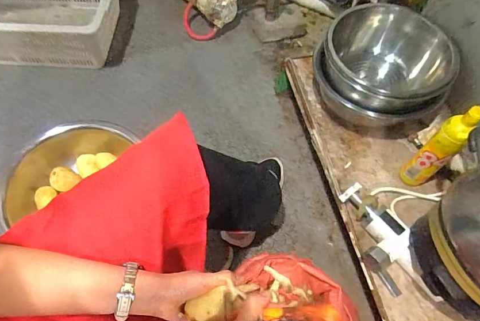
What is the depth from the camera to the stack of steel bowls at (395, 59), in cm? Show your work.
Edge pixels: (312, 66), (460, 66)
Real span across the line of sight ≈ 35.1 cm
Apparent span = 460 - 312 = 148 px
Focal length ≈ 340 px
Depth = focal length · real span / apparent span = 340 · 35.1 / 148 = 80.6 cm
